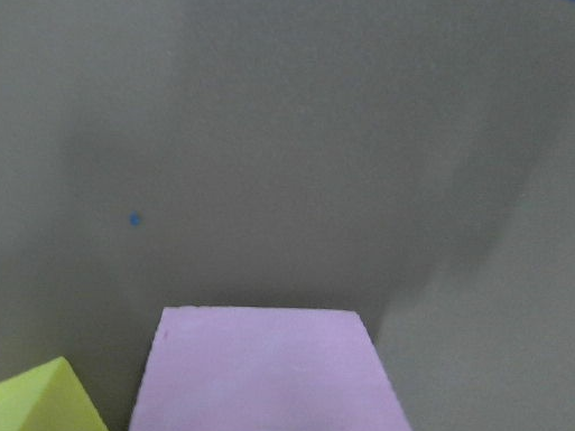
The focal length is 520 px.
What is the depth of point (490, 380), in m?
0.187
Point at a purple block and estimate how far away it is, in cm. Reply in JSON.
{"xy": [248, 375], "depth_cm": 13.7}
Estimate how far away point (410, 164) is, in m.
0.172
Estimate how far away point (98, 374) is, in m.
0.195
